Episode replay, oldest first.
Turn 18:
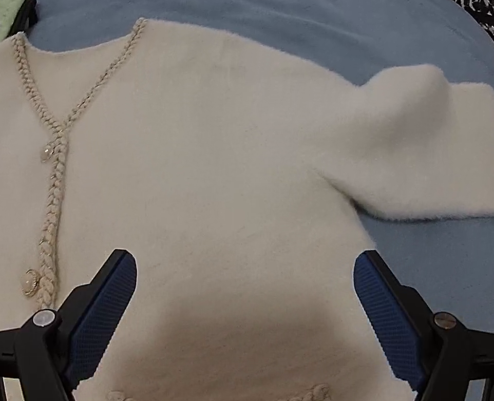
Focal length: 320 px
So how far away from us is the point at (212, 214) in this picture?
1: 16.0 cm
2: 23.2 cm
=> 2: 23.2 cm
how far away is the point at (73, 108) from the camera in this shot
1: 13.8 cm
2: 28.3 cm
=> 2: 28.3 cm
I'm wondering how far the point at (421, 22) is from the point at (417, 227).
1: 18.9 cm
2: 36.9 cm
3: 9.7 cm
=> 2: 36.9 cm
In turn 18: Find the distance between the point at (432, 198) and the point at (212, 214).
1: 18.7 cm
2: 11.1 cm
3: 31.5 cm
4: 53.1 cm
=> 1: 18.7 cm
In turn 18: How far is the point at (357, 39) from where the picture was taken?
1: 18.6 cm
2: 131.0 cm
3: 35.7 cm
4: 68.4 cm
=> 3: 35.7 cm
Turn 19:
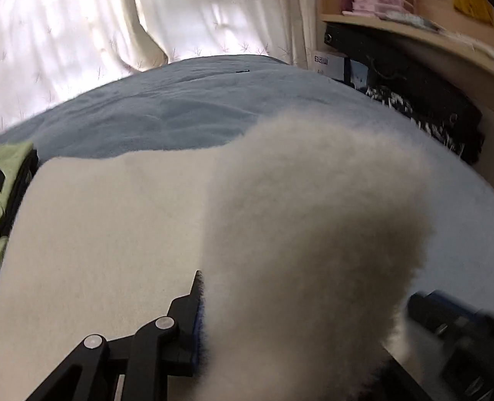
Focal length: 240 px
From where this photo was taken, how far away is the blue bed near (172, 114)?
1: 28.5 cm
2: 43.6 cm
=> 2: 43.6 cm
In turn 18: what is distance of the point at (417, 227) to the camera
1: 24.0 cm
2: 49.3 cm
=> 1: 24.0 cm
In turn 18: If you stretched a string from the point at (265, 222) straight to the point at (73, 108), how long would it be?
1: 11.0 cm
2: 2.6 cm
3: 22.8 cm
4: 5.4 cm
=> 3: 22.8 cm
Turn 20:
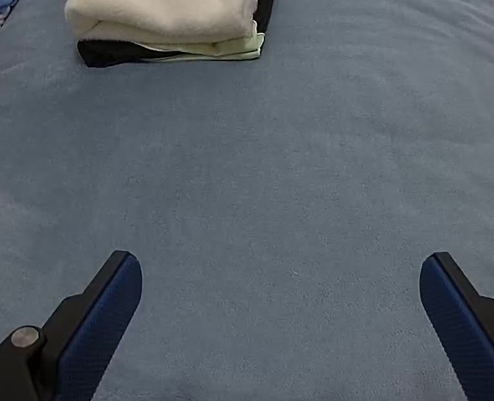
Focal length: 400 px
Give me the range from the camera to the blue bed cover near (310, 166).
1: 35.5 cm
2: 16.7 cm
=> 1: 35.5 cm
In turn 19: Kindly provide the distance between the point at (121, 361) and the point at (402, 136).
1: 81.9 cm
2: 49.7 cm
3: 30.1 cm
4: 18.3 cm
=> 2: 49.7 cm
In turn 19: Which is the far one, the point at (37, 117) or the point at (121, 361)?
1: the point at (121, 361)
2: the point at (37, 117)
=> 2: the point at (37, 117)
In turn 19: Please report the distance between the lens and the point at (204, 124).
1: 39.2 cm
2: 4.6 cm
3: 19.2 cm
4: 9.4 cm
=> 1: 39.2 cm
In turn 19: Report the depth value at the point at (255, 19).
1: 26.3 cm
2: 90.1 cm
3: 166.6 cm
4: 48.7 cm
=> 2: 90.1 cm
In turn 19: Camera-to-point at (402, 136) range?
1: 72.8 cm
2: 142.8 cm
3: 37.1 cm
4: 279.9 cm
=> 3: 37.1 cm
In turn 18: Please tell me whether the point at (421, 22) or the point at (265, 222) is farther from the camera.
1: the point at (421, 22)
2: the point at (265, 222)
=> 1: the point at (421, 22)
